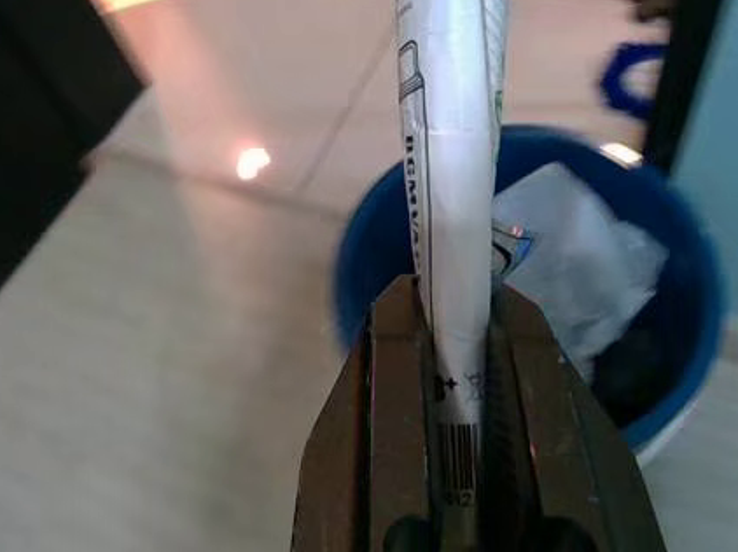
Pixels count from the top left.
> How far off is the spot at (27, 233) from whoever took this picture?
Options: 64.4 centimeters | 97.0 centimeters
97.0 centimeters
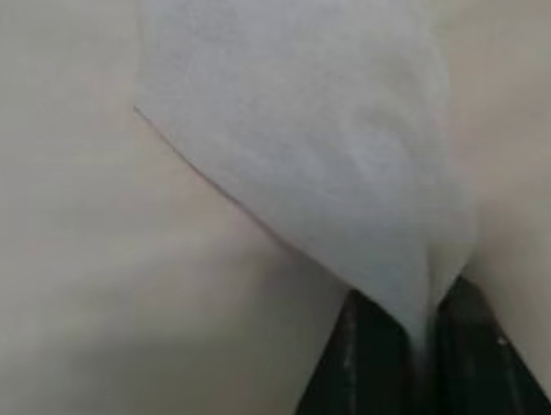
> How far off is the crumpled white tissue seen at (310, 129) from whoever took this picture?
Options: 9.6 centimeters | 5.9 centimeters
9.6 centimeters
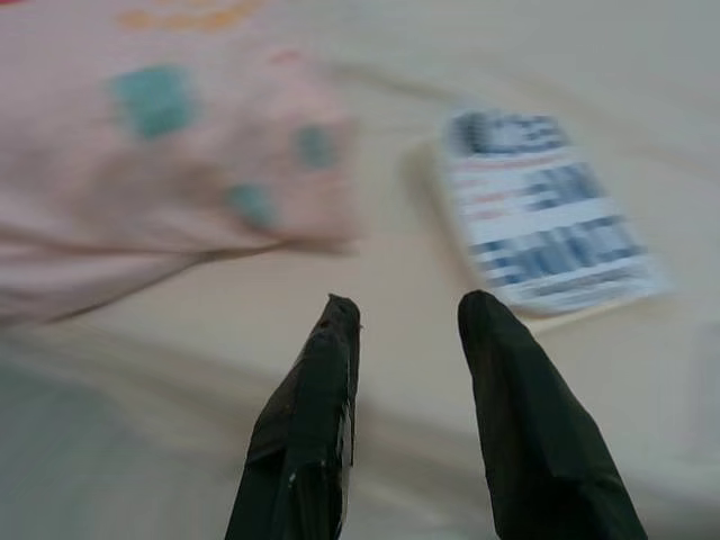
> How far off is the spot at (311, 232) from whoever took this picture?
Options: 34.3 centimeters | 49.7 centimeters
34.3 centimeters
